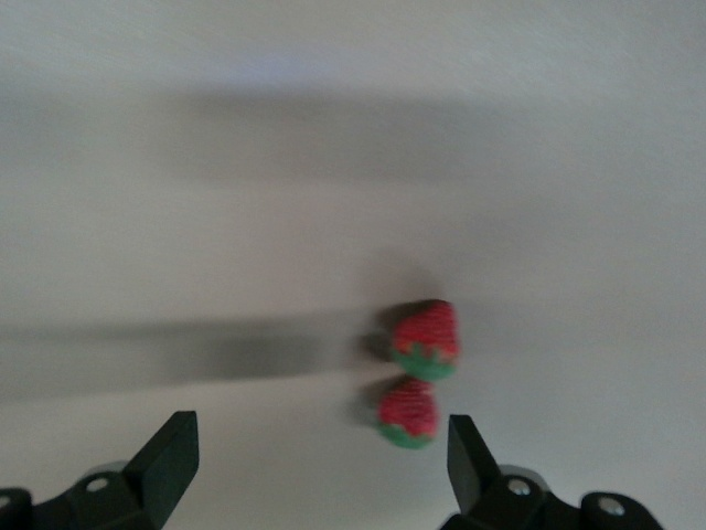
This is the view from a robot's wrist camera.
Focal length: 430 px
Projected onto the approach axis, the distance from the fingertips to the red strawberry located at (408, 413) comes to 1.5 inches.
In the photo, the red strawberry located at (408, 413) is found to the right of the gripper.
